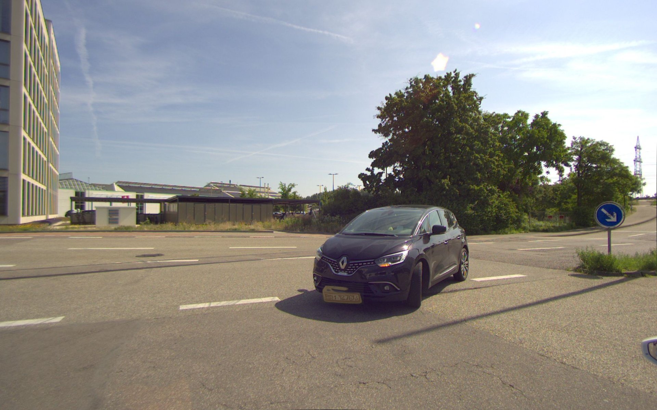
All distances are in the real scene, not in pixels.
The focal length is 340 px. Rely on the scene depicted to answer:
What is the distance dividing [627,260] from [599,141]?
36.5 metres

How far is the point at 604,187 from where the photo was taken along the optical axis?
39175 mm

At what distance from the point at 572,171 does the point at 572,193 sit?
2413mm

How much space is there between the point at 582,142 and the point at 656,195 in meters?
55.6

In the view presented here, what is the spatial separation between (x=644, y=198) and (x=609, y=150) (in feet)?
147

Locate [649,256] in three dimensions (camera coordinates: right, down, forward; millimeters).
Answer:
(8082, 1197, 8545)

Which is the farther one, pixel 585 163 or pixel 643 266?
pixel 585 163

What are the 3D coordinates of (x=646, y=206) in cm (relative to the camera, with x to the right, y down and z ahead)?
(4583, -10, 4891)

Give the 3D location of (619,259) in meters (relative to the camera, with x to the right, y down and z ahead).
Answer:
(7.25, 1.27, 8.45)

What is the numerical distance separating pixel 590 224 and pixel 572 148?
12066 mm

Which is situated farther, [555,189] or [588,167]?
[555,189]

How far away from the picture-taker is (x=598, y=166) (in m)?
35.7

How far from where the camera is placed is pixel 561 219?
1296 inches

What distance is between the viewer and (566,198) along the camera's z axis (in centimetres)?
3681

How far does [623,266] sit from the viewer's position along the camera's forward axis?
8.36 metres

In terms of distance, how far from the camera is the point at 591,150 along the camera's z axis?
1501 inches

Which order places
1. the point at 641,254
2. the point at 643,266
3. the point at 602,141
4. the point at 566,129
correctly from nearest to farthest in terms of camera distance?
the point at 643,266
the point at 641,254
the point at 602,141
the point at 566,129

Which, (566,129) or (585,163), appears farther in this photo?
(566,129)

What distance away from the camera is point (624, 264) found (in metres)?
8.23

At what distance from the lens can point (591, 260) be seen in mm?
8017

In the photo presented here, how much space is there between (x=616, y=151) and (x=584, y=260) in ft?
126

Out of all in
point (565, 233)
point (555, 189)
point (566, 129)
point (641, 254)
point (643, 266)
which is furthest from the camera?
point (555, 189)

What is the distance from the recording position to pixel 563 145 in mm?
36666
